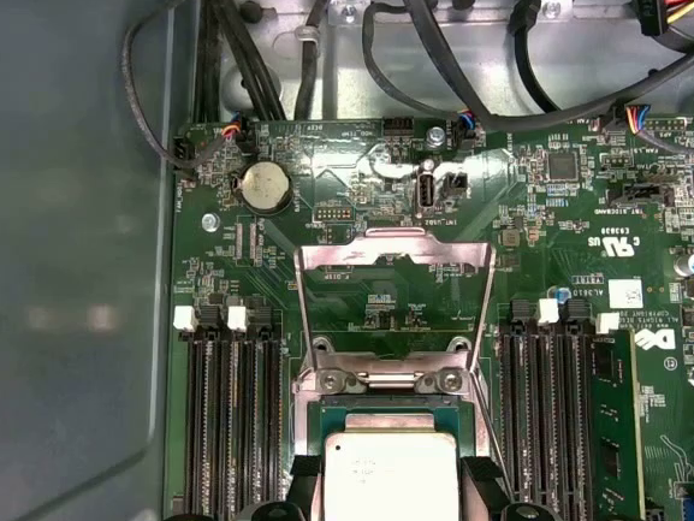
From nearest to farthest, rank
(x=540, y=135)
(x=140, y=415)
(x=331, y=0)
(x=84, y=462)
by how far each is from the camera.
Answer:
(x=84, y=462), (x=140, y=415), (x=540, y=135), (x=331, y=0)

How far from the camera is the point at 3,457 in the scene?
112 mm

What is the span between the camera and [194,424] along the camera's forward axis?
0.19 m

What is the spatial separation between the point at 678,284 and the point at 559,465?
8.6 cm

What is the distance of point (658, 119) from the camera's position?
0.20m

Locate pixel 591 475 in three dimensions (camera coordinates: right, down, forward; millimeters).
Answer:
(92, 81, 174)

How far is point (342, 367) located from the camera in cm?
18.4

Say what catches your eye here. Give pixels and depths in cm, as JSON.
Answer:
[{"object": "cover", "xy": [392, 244], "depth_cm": 14.1}, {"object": "green board", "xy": [368, 170], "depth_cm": 20.0}]

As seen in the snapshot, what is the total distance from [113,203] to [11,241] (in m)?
0.05

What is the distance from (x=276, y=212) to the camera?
0.20m

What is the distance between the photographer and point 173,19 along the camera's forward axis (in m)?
0.20

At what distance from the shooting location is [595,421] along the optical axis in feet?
0.57

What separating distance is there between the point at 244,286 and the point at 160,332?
0.04 m

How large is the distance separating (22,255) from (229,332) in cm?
8.4

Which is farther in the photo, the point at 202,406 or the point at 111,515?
the point at 202,406

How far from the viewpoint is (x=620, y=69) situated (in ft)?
0.70

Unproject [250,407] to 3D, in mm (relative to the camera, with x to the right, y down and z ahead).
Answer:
(-38, 58, 187)

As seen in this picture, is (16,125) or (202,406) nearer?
(16,125)
